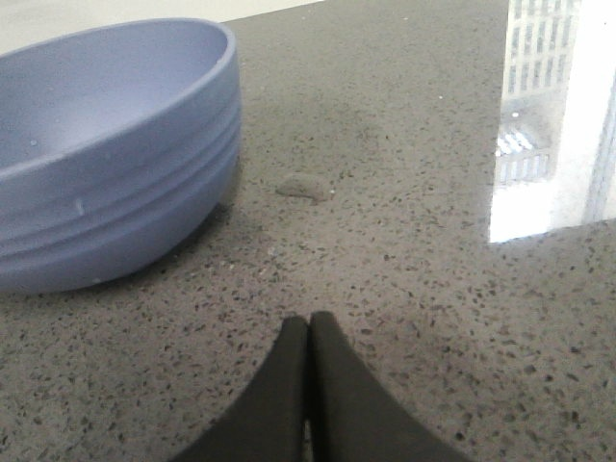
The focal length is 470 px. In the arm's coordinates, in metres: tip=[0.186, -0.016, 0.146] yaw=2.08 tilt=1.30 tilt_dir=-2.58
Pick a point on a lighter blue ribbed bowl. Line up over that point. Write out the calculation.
Lighter blue ribbed bowl: at (111, 155)
Going straight down, the gripper lands at: (335, 416)
Gap right in the image ~ -0.048 m
Gap up in the image ~ 0.042 m
Image right, in the arm's axes = (cos(yaw), sin(yaw)) = (cos(2.08), sin(2.08)) = (-0.487, 0.873)
Image up, in the arm's axes = (-sin(yaw), cos(yaw)) = (-0.873, -0.487)
Move = gap right * image right + gap up * image up = -0.048 * (-0.487, 0.873) + 0.042 * (-0.873, -0.487) = (-0.013, -0.062) m
Goal = tip + move = (0.186, -0.016) + (-0.013, -0.062) = (0.173, -0.078) m
Length of the move = sqrt((-0.013)**2 + (-0.062)**2) = 0.063 m
Already lined up (within 0.02 m)? 0.063 >= 0.02, so no
